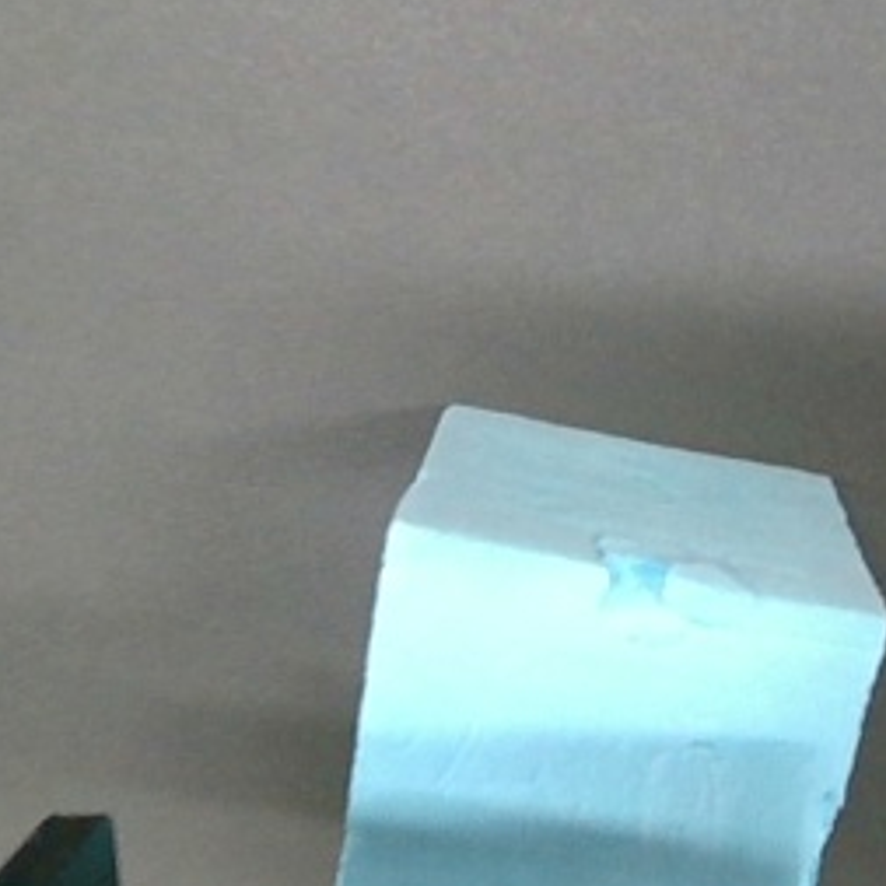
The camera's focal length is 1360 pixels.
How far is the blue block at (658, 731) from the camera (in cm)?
15.0
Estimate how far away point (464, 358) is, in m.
0.210
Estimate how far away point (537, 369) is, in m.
0.210
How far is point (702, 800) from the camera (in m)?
0.150
